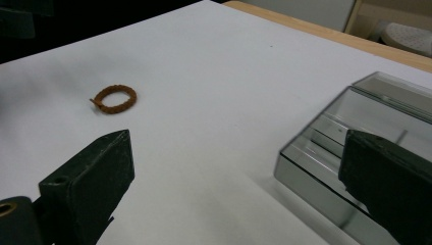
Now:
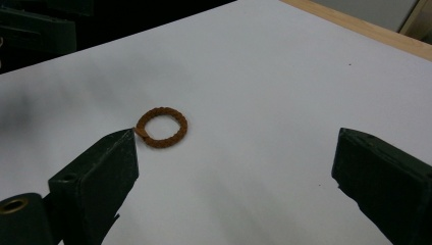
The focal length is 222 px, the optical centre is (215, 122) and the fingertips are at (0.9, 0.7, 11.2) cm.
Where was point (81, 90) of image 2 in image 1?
[46, 81]
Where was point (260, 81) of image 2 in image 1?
[199, 62]
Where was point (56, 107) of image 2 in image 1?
[24, 96]
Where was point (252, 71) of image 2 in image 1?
[193, 56]
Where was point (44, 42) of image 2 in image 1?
[6, 28]
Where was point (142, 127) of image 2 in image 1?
[99, 100]
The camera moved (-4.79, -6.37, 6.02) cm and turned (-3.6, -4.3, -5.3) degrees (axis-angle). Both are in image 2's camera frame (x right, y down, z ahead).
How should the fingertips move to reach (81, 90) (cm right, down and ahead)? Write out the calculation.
Match in image 1: (46, 81)
Lens distortion: small
Corrected for the turn = (46, 81) rotated by (3.6, 4.3, 5.3) degrees = (73, 55)
Parallax in y = 55 - 90 = -35 px
Pixels from centre = 55 - 122 = -67 px
Depth = (focal length * move down - pixels from centre * move ahead) / parallax = (222 * (-6.37) - (-67) * 6.02) / (-35) = (-1414.14 - (-403.34)) / (-35) = -1010.8 / (-35) = 28.9 cm
Right of the camera ~ -17.7 cm
Down from the camera ~ -4.2 cm
Offset = (right, down, depth) - fingertips = (-17.7, -4.2, 28.9) - (0.9, 0.7, 11.2) = (-18.6, -4.9, 17.7) cm
Would the fingertips close on that exact spot? no
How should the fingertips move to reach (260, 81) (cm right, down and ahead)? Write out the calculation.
Match in image 1: (199, 62)
Lens distortion: small
Corrected for the turn = (199, 62) rotated by (3.6, 4.3, 5.3) degrees = (222, 46)
Parallax in x = 222 - 260 = -38 px
Pixels from centre = 222 - 215 = 7 px
Depth = (focal length * move right - pixels from centre * move ahead) / parallax = (222 * (-4.79) - 7 * 6.02) / (-38) = (-1063.38 - 42.14) / (-38) = -1105.52 / (-38) = 29.1 cm
Right of the camera = (x - centre x) * depth / focal length = (260 - 215) * 29.1 / 222 = 5.9 cm
Down from the camera = (y - centre y) * depth / focal length = (81 - 122) * 29.1 / 222 = -5.4 cm
Offset = (right, down, depth) - fingertips = (5.9, -5.4, 29.1) - (0.9, 0.7, 11.2) = (5.0, -6.1, 17.9) cm
Would the fingertips close on that exact spot? no
